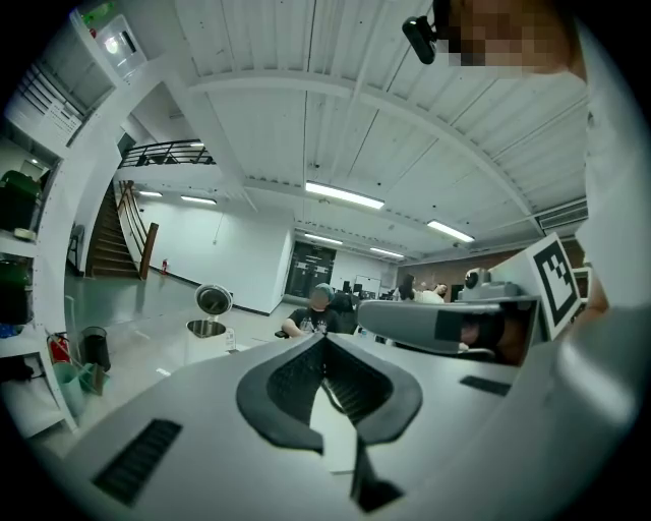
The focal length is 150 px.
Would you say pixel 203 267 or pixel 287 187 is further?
pixel 203 267

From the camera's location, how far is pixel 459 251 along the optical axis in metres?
3.638

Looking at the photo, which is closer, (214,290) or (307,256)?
(214,290)

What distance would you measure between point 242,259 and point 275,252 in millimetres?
889

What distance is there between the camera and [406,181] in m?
2.055

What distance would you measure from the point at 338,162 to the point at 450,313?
2423 millimetres

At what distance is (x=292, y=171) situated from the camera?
7.850ft

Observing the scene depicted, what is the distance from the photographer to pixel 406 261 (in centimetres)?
508.9

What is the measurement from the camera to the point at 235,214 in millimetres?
3852

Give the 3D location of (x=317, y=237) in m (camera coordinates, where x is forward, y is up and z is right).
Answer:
(4.638, 0.691, -0.186)

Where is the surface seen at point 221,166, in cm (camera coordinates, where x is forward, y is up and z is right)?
(203.0, 155.4, -169.6)

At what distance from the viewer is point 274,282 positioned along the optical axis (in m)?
3.845

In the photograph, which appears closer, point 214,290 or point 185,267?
point 214,290

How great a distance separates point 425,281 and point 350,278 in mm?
2673

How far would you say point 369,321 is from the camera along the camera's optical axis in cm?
10.5

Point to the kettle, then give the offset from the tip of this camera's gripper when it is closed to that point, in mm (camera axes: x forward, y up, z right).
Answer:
(206, 329), offset (320, -185, -411)

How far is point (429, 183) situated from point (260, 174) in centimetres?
291.1

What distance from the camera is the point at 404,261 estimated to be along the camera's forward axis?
509.9cm
